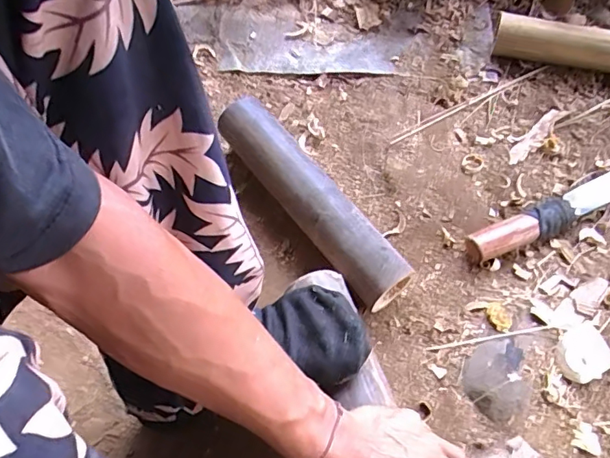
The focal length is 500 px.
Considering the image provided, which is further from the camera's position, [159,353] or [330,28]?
[330,28]

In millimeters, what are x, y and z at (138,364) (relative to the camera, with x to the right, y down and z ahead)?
(-97, 79, 302)

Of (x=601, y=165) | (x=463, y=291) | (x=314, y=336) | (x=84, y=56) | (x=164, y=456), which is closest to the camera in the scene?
(x=84, y=56)

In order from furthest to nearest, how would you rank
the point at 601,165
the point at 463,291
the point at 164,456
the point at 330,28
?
the point at 330,28 > the point at 601,165 > the point at 463,291 > the point at 164,456

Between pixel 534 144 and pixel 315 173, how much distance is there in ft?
1.005

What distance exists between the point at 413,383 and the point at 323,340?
0.148 meters

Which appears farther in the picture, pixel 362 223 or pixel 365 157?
pixel 365 157

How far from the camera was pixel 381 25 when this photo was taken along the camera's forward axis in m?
0.744

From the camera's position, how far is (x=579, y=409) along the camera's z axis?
1.615ft

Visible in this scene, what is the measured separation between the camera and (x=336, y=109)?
687 mm

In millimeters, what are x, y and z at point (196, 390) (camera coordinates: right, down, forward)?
(-65, 98, 309)

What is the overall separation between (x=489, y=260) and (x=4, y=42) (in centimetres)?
49.0

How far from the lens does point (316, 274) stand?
509 mm

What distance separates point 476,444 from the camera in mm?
481

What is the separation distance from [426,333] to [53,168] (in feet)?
1.363

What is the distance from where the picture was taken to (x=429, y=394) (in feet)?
1.687

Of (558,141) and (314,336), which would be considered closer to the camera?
(314,336)

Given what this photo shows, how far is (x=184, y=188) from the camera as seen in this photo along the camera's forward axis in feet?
1.128

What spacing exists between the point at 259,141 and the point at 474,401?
1.202 ft

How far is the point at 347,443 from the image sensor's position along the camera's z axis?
35.0cm

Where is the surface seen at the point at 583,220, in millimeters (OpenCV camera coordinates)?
(340, -10, 591)

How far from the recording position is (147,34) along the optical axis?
286 millimetres

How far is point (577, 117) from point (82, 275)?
0.650 m
